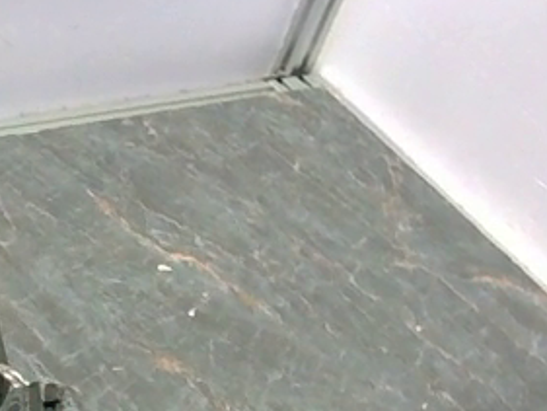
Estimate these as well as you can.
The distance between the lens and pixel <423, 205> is 835 mm.
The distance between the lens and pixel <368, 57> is 943 mm.
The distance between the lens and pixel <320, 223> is 761 mm.
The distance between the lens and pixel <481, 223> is 844 mm.
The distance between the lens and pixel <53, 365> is 541 mm.
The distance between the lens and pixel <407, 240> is 784 mm.
